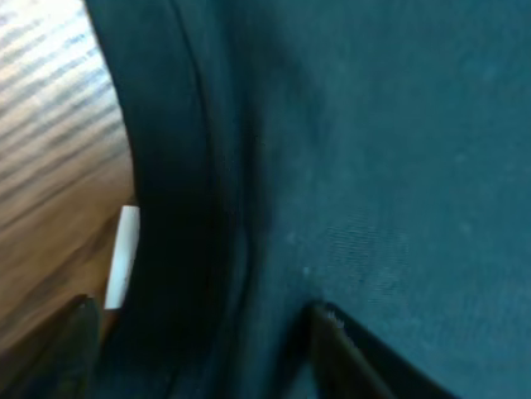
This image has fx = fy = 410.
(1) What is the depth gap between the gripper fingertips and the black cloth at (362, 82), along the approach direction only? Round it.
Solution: Approx. 0.04 meters.
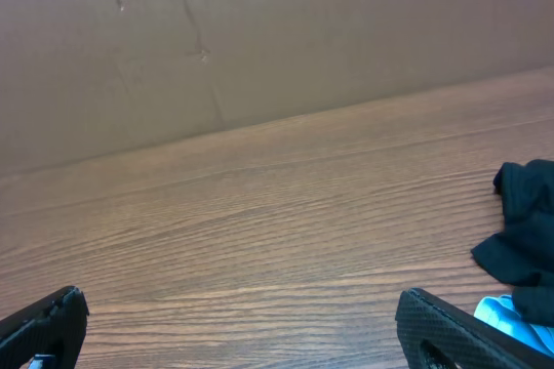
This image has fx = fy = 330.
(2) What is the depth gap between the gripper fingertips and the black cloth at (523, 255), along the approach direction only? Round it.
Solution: Approx. 0.14 meters.
